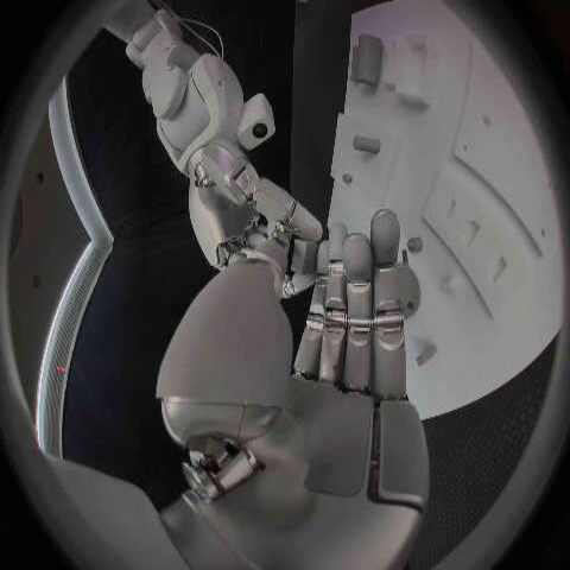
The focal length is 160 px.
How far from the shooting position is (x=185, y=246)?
0.993 metres

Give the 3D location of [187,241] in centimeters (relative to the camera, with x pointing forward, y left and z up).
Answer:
(101.6, 71.3, 24.5)

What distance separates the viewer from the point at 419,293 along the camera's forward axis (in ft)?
0.522

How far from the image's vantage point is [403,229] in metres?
0.172

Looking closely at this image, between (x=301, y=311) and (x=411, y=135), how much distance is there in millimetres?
672

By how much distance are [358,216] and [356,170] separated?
0.209 feet

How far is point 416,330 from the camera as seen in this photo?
170 mm

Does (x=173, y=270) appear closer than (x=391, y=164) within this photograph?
No

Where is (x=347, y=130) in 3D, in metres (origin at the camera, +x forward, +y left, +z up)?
(0.211, -0.099, 0.204)

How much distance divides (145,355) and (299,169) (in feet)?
3.274

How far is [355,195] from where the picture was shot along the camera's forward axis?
242mm

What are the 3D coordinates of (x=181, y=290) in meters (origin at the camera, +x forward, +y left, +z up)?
(0.811, 0.604, -0.026)

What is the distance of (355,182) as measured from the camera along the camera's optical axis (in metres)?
0.230

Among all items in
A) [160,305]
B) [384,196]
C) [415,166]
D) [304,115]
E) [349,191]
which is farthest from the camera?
[160,305]

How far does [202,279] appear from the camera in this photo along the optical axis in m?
0.847

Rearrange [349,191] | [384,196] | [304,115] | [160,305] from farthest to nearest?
[160,305], [304,115], [349,191], [384,196]

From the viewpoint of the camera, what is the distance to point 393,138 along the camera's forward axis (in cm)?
13.7

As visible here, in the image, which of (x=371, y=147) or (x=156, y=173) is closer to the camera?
(x=371, y=147)

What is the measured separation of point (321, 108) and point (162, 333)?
3.212 feet

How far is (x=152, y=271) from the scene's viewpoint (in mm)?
889

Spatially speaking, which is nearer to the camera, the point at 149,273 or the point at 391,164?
the point at 391,164

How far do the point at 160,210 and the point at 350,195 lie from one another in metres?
1.536

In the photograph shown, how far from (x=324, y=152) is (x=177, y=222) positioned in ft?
4.285
